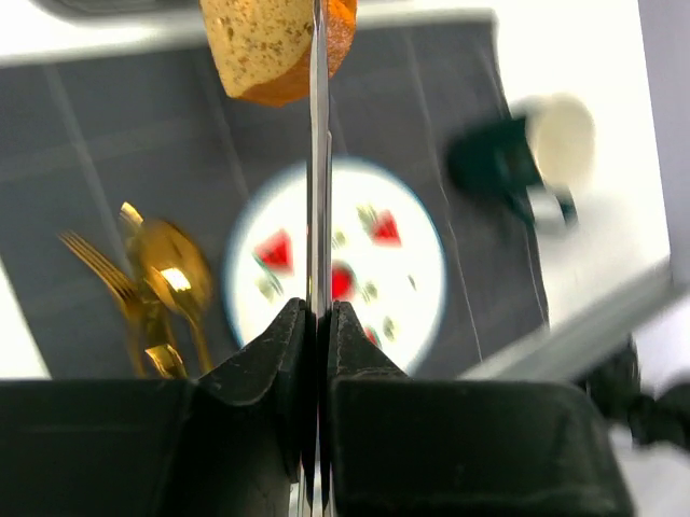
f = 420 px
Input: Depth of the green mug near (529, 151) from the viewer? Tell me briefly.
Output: It's roughly 35.6 centimeters from the lens.
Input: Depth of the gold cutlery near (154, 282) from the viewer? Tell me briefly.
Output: It's roughly 30.3 centimeters from the lens.
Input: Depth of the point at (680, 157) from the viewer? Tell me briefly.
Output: It's roughly 59.4 centimeters from the lens.
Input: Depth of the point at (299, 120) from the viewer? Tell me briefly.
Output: It's roughly 35.4 centimeters from the lens.
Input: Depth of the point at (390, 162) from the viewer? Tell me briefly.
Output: It's roughly 39.7 centimeters from the lens.
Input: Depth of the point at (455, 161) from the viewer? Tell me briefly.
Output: It's roughly 42.5 centimeters from the lens.
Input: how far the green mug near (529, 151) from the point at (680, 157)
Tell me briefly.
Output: Just about 40.6 centimeters.
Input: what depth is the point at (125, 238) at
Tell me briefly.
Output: 29.8 centimeters.
